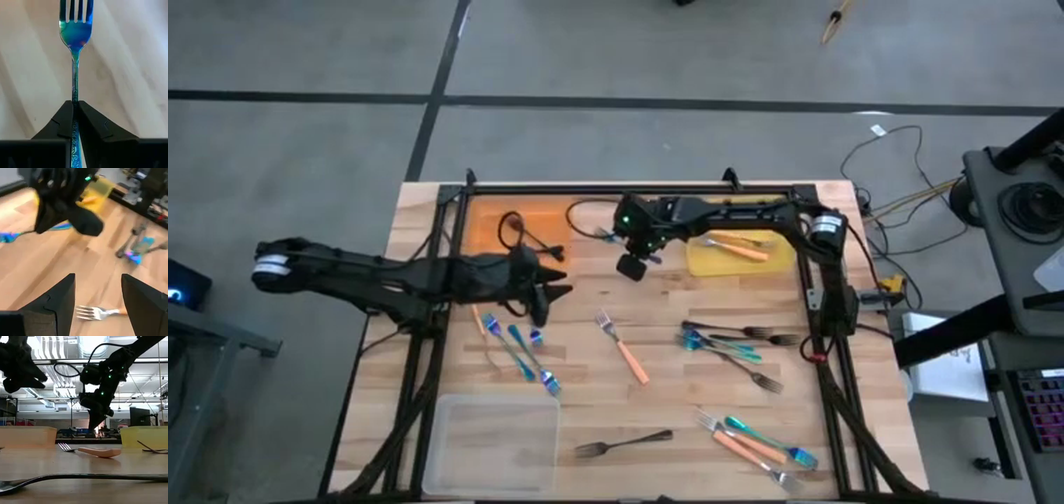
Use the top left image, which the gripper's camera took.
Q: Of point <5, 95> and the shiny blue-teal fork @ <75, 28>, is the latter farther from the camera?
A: no
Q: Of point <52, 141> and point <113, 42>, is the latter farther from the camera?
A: yes
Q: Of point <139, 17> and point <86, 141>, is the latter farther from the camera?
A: no
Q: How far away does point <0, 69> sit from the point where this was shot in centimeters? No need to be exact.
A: 16 cm
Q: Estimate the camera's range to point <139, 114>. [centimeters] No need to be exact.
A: 18 cm
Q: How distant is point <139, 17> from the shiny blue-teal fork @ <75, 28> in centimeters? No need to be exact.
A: 11 cm
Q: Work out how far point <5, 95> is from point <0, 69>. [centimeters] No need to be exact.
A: 3 cm
